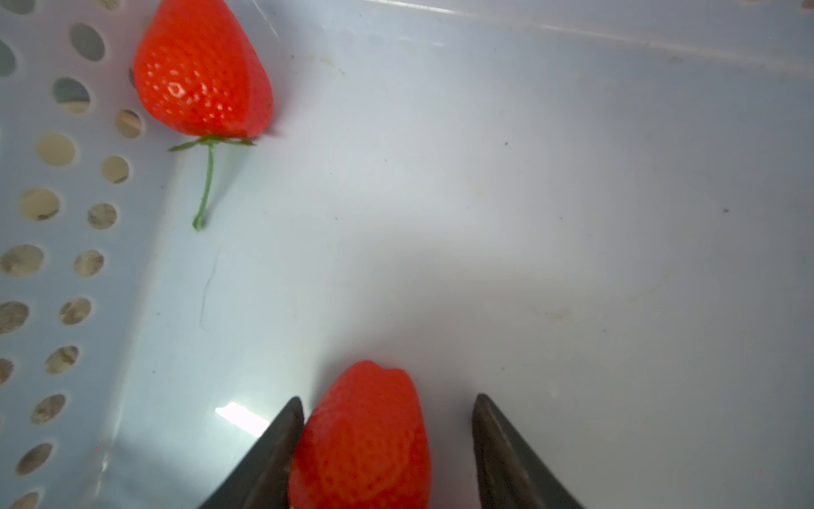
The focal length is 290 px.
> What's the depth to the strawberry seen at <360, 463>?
7 cm
